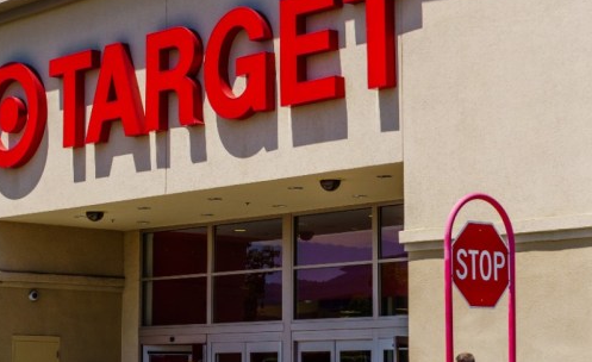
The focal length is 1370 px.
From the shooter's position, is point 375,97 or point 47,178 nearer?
point 375,97

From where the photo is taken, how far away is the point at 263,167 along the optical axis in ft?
69.2

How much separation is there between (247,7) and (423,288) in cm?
544

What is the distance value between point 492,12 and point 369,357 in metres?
7.70

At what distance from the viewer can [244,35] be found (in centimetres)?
2154

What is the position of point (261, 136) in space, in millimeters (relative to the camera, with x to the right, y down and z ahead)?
(-535, -690, 21136)

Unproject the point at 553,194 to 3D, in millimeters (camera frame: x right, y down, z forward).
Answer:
(3309, 179, 17798)

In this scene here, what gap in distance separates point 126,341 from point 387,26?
11.4 meters

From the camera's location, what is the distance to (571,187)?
17.6 m

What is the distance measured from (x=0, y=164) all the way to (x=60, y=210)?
179 centimetres

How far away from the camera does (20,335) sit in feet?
86.2

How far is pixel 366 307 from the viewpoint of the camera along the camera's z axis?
24207 mm

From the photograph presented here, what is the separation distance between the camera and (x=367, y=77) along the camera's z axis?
1974 centimetres

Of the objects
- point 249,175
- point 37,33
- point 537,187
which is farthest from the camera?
point 37,33

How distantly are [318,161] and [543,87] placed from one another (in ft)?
12.5

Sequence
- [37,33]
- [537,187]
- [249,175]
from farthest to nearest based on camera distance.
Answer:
1. [37,33]
2. [249,175]
3. [537,187]

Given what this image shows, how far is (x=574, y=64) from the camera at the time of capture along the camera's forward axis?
17746 mm

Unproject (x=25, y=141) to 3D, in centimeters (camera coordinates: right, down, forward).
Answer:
(-500, -74, 2506)

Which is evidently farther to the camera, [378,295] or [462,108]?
[378,295]

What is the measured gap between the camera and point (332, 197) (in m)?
23.3

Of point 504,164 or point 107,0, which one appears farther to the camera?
point 107,0

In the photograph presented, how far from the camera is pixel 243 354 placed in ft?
86.6

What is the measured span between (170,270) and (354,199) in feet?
18.8
